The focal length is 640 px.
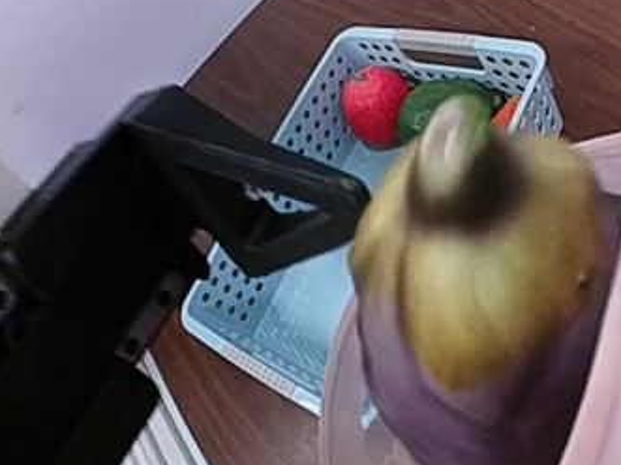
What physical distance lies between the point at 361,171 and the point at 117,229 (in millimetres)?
400

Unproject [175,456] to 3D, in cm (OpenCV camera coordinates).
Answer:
(-12.9, 20.6, 55.9)

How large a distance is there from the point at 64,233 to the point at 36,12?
671 millimetres

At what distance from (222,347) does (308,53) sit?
1.242ft

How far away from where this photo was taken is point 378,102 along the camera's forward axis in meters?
0.52

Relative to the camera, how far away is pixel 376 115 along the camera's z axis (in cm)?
52.8

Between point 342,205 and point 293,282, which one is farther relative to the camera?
point 293,282

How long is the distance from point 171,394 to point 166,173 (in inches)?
17.59

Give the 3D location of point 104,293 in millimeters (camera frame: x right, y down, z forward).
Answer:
(-63, 18, 187)

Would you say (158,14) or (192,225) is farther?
(158,14)

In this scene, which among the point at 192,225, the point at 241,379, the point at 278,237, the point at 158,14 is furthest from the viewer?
the point at 158,14

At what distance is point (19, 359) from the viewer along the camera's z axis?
16.6 centimetres

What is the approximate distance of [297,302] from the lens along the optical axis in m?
0.55

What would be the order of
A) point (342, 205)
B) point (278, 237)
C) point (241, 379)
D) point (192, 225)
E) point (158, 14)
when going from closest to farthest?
1. point (342, 205)
2. point (278, 237)
3. point (192, 225)
4. point (241, 379)
5. point (158, 14)

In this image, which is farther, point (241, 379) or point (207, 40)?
point (207, 40)

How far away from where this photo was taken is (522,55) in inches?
16.75

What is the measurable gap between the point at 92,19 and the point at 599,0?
602 millimetres

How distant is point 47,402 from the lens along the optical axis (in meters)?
0.17

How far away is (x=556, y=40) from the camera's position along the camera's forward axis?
51.5cm

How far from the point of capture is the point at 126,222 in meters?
0.19

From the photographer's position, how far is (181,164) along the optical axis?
184 mm

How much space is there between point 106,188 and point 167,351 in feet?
1.53

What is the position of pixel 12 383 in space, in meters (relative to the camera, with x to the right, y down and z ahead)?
(-0.085, 0.042, 0.164)
